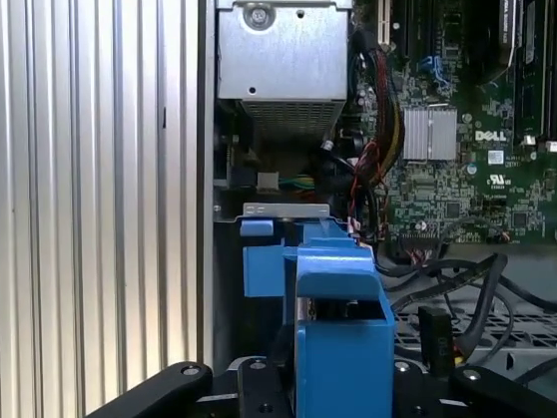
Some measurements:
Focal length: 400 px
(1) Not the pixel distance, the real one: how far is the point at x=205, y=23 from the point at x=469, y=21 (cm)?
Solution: ~23.8 cm
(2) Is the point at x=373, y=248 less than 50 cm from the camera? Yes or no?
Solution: Yes
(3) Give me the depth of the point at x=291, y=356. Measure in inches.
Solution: ~4.6 in
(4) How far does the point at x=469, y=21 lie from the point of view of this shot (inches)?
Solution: ~12.5 in
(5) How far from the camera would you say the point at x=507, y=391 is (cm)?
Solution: ~9.6 cm
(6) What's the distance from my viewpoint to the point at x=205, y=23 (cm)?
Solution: ~18.8 cm
